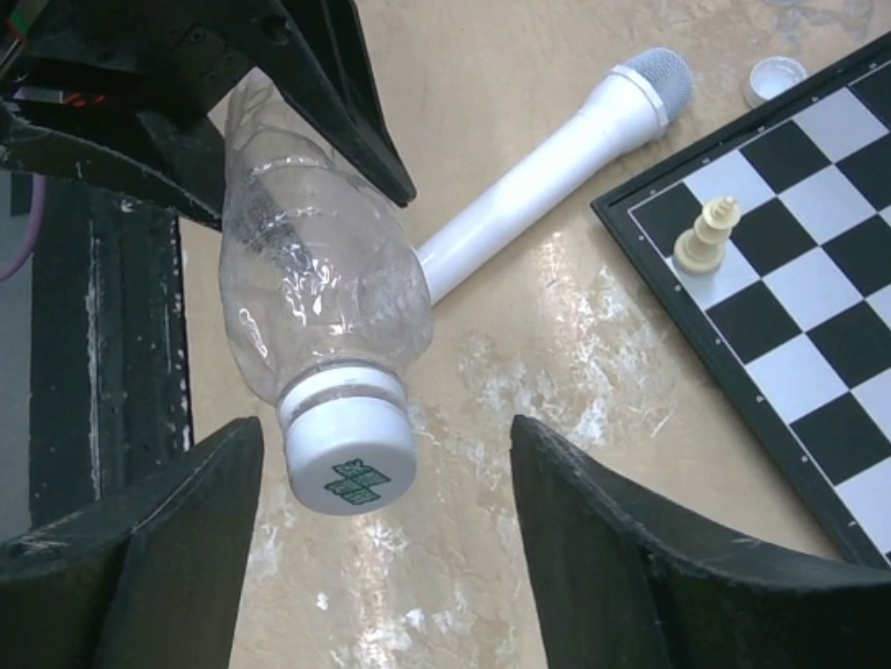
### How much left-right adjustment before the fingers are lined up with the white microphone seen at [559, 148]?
Right 9.8 centimeters.

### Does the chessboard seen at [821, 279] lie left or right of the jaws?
Right.

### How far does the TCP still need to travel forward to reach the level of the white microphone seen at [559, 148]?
24.6 centimeters.

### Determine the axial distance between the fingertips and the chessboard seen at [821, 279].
16.4 centimeters.

